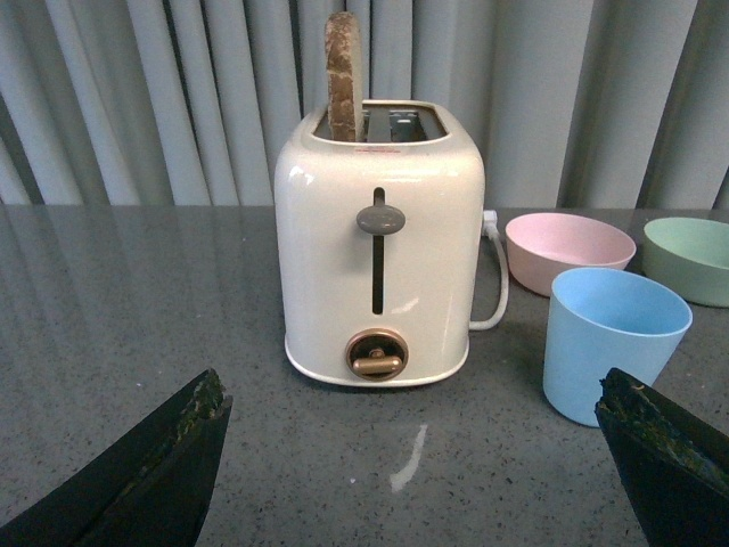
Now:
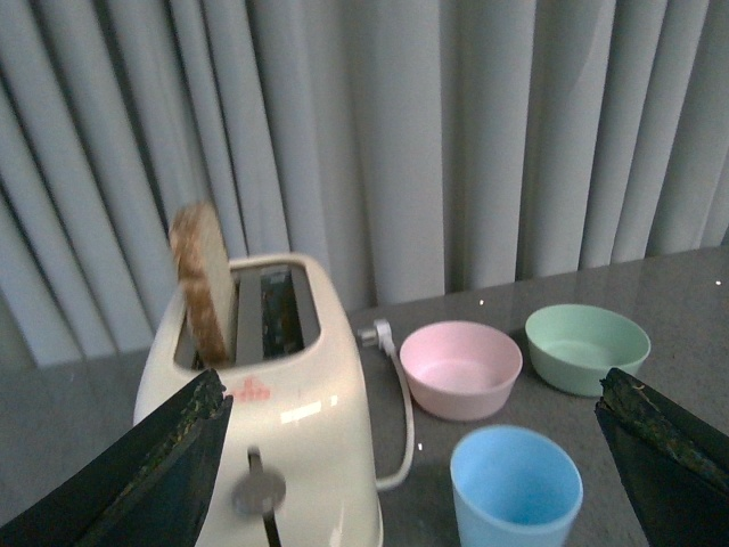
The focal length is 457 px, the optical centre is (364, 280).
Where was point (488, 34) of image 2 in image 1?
out of view
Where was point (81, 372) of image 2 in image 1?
[209, 212]
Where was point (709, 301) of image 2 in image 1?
out of view
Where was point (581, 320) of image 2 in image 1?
[709, 238]
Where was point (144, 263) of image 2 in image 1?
[276, 120]
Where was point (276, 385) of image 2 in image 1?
[405, 151]
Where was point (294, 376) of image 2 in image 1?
[422, 149]
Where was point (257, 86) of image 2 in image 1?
out of view
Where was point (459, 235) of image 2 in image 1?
[584, 148]
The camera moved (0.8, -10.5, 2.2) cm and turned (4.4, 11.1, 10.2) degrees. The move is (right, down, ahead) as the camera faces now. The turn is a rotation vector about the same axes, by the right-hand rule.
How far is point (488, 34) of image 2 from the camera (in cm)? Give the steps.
Match in image 1: out of view, so can't triangulate
Estimated depth ≈ 49.7 cm
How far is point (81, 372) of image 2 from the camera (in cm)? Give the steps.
Match in image 1: (209, 212)
Lens distortion: small
With the camera's turn undone = (209, 212) rotated by (-4.4, -11.1, -10.2) degrees = (96, 282)
Shift in y = 282 − 372 = -90 px
Pixels from centre = 282 − 280 = 2 px
Depth = (focal length × move down − pixels from centre × move ahead) ÷ shift = (457 × (-10.5) − 2 × 2.2) ÷ (-90) = (-4798.5 − 4.4) ÷ (-90) = -4802.9 ÷ (-90) = 53.4 cm
